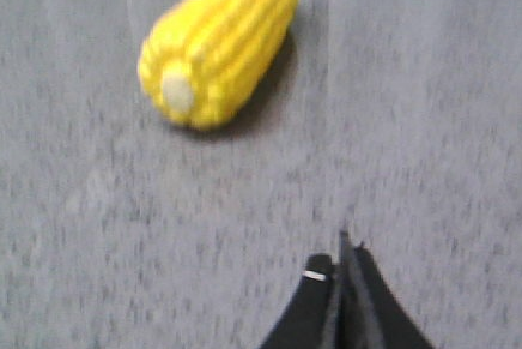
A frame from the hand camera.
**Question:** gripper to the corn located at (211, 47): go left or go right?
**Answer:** Hmm, left.

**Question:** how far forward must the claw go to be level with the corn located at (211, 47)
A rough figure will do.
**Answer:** I'd say 15 cm.

